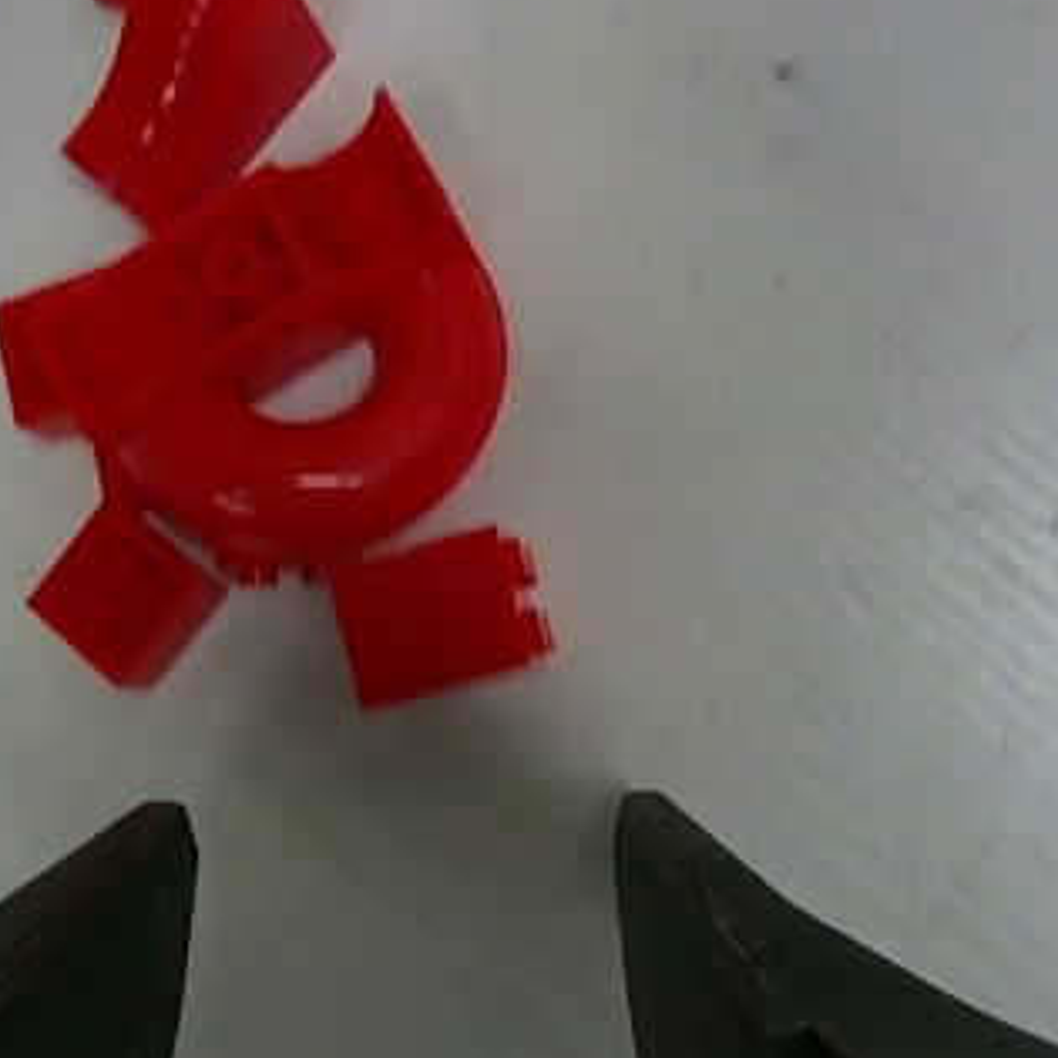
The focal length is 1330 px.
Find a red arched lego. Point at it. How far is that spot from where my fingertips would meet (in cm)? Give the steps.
Where the fingertips would meet: at (403, 826), depth ≈ 14.9 cm
Red arched lego: at (223, 48), depth ≈ 15.4 cm
Ahead = object depth - fingertip depth = 15.4 - 14.9 = 0.5 cm
Right of the fingertips ≈ -2.1 cm
Down from the fingertips ≈ -9.0 cm
Straight-line distance = √(ahead² + right² + down²) = √(0.5² + (-2.1)² + (-9.0)²) = 9.3 cm
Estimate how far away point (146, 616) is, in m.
0.16
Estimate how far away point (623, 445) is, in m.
0.15
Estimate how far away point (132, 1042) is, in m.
0.12
